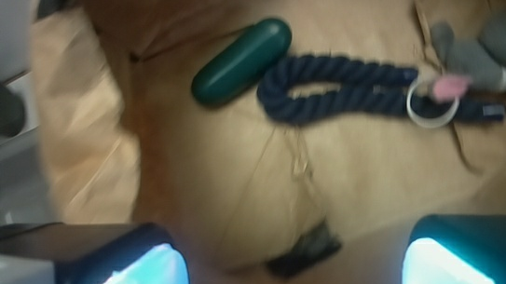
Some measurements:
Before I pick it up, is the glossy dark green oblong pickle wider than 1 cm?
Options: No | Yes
Yes
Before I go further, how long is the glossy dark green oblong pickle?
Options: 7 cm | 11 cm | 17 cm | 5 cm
7 cm
